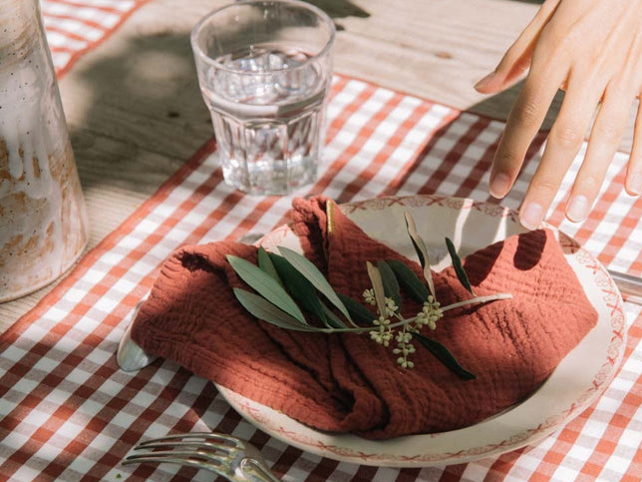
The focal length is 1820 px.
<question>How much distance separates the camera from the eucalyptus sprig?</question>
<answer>About 0.898m from the camera.</answer>
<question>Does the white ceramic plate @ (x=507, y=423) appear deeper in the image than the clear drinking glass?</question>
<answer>No.</answer>
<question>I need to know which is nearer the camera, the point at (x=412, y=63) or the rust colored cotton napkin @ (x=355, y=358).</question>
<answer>The rust colored cotton napkin @ (x=355, y=358) is nearer.</answer>
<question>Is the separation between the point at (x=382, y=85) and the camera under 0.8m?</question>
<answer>No.</answer>
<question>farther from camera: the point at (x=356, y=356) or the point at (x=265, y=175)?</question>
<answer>It's the point at (x=265, y=175).</answer>
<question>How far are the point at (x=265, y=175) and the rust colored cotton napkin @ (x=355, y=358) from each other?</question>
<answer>Close to 0.213m.</answer>
